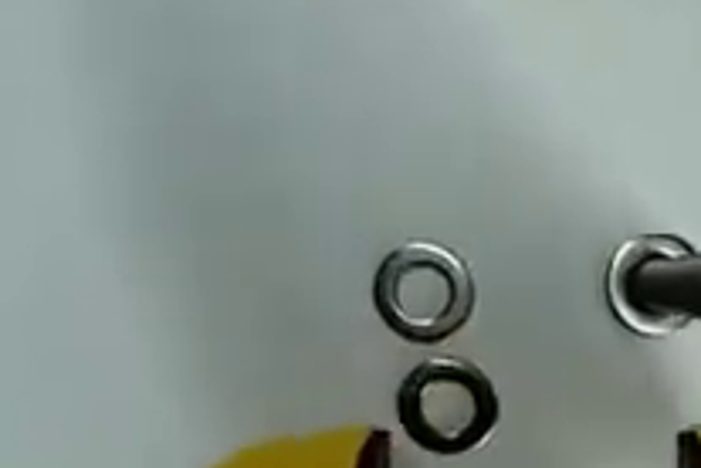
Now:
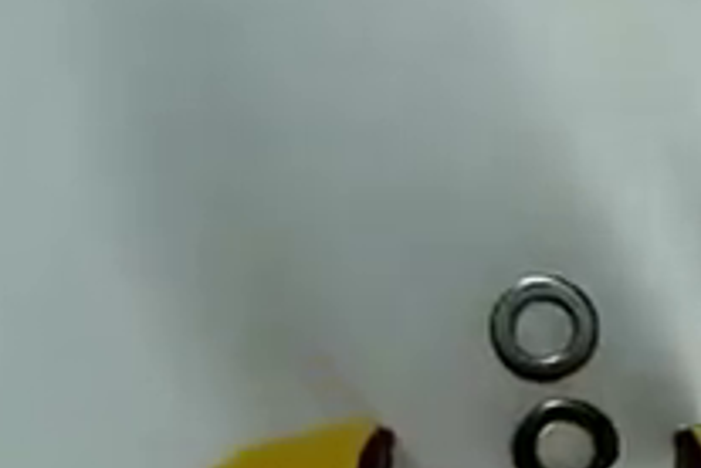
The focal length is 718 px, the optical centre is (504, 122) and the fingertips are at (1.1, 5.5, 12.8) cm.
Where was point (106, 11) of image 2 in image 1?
[53, 20]
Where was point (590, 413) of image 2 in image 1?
[470, 373]
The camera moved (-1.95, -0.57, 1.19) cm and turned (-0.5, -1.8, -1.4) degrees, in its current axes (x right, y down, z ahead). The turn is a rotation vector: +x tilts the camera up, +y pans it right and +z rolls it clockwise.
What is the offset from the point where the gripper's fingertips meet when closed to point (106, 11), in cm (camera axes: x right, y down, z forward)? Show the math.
Same point in image 1: (53, 20)
Lens distortion: too large to triangulate
Depth by eye ≈ 14.6 cm
Right of the camera ≈ -9.2 cm
Down from the camera ≈ -2.5 cm
From the fingertips = (right, down, depth) - fingertips = (-9.2, -2.5, 14.6) - (1.1, 5.5, 12.8) = (-10.3, -8.0, 1.8) cm
Would the fingertips close on that exact spot? no
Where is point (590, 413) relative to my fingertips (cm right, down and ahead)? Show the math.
Same point in image 1: (470, 373)
Lens distortion: noticeable, but triangulation still works here
Without the rotation = (470, 373) rotated by (0.5, 1.8, 1.4) degrees = (487, 365)
Parallax in x = 487 - 590 = -103 px
Pixels from centre = 487 - 504 = -17 px
Depth = (focal length · move right - pixels from centre · move ahead) / parallax = (718 · (-1.95) - (-17) · 1.19) / (-103) = (-1400.1 - (-20.23)) / (-103) = -1379.87 / (-103) = 13.4 cm
Right of the camera ≈ 1.7 cm
Down from the camera ≈ 5.8 cm
From the fingertips = (right, down, depth) - fingertips = (1.7, 5.8, 13.4) - (1.1, 5.5, 12.8) = (0.6, 0.3, 0.6) cm
Would the fingertips close on that exact spot? maybe
